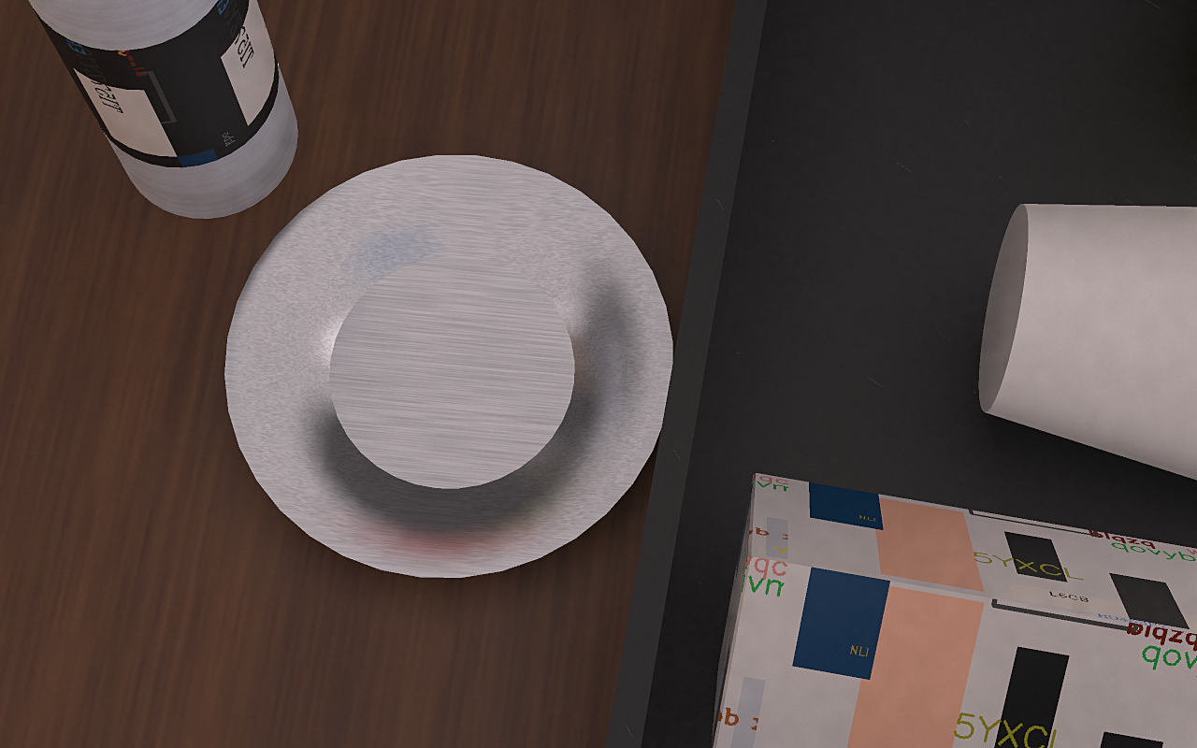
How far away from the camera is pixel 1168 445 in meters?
0.528

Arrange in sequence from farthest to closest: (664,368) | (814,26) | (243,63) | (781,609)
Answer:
(814,26)
(664,368)
(243,63)
(781,609)

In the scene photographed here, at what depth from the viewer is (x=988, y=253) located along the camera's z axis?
0.607 metres

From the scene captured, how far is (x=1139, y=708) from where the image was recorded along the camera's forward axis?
480 millimetres

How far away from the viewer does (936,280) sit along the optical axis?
1.980 feet

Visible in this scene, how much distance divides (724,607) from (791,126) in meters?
0.167

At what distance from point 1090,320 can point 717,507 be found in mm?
132

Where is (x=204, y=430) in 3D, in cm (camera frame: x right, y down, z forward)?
(-12.7, 1.8, 59.0)

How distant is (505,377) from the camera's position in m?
0.592

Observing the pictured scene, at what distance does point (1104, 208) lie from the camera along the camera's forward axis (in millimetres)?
540

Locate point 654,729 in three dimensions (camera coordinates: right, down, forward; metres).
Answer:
(0.017, 0.108, 0.556)

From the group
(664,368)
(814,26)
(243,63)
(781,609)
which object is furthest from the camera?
(814,26)

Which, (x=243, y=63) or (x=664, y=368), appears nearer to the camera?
(x=243, y=63)

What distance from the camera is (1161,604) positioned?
0.489 m

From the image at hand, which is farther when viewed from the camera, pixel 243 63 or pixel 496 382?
pixel 496 382

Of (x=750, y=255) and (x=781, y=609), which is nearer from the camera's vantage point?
(x=781, y=609)

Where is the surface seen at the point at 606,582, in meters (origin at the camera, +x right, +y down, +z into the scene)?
(0.002, 0.065, 0.574)

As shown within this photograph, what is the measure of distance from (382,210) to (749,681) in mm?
208

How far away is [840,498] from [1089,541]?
0.238ft

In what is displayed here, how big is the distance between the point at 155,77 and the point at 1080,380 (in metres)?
0.276

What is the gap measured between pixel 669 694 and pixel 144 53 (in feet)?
0.798

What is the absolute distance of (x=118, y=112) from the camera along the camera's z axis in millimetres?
544

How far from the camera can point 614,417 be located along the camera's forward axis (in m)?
0.579
